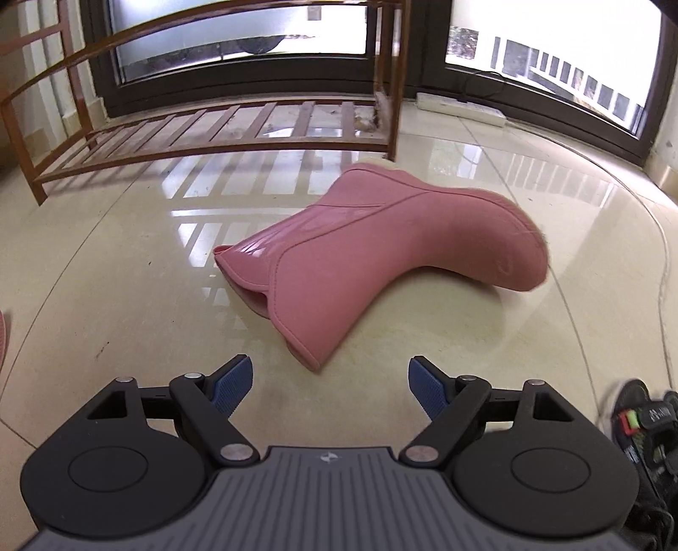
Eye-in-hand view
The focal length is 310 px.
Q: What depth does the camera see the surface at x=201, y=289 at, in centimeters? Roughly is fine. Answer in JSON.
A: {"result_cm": 29}
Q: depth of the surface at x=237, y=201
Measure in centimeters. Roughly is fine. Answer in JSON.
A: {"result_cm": 38}
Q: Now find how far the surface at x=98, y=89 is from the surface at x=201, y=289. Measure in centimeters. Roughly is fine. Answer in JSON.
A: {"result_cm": 96}
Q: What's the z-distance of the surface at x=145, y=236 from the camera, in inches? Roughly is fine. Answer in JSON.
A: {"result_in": 13}
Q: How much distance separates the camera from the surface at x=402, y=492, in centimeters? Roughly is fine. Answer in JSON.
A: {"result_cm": 5}
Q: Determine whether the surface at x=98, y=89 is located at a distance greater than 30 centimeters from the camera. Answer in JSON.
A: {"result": true}
